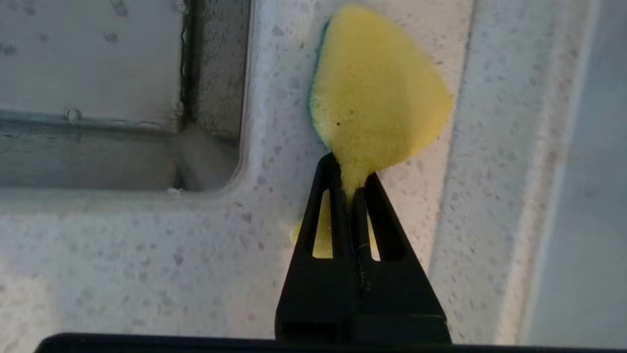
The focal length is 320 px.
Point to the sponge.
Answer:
(376,93)

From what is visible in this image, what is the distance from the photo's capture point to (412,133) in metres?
0.126
